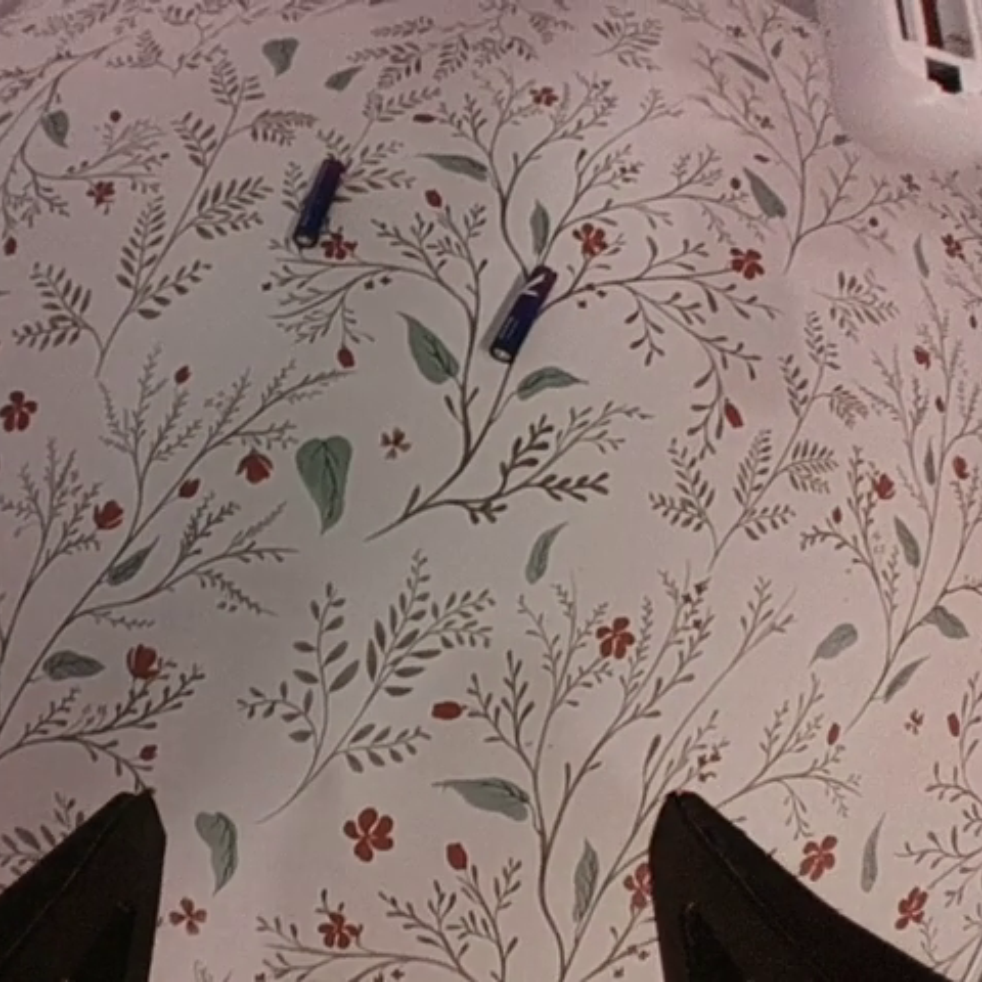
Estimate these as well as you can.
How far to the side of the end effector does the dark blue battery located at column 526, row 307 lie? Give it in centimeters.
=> Something like 4.4 centimeters right.
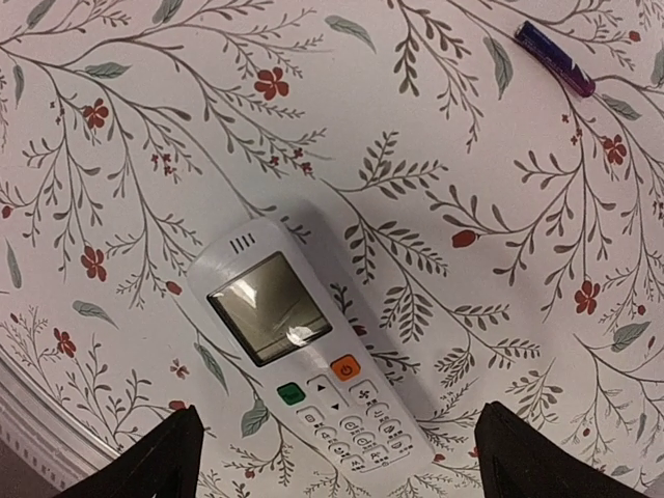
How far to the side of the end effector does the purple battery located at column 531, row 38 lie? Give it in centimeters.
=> Something like 8.3 centimeters right.
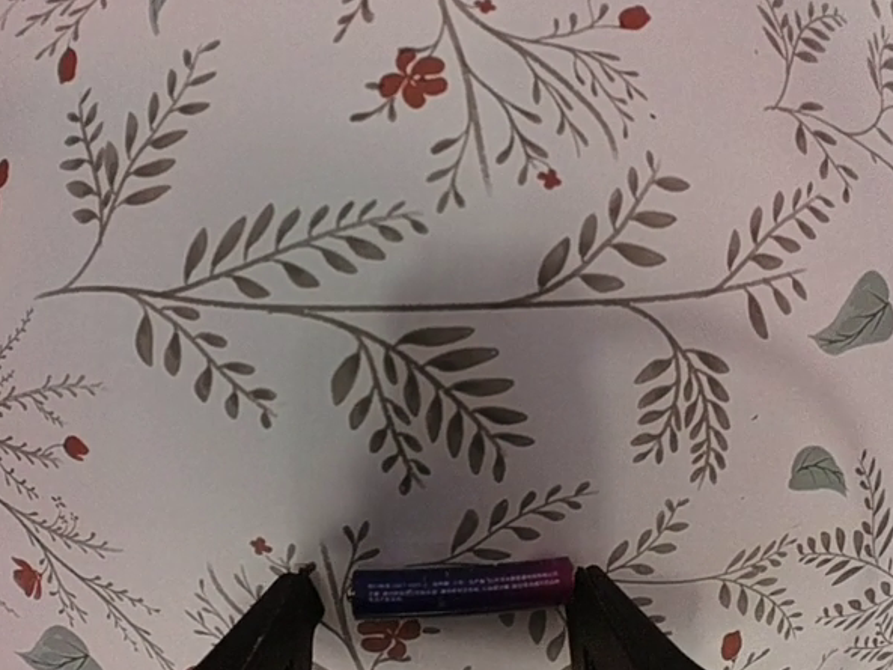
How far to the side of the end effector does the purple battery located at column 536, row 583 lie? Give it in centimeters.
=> Something like 1.9 centimeters right.
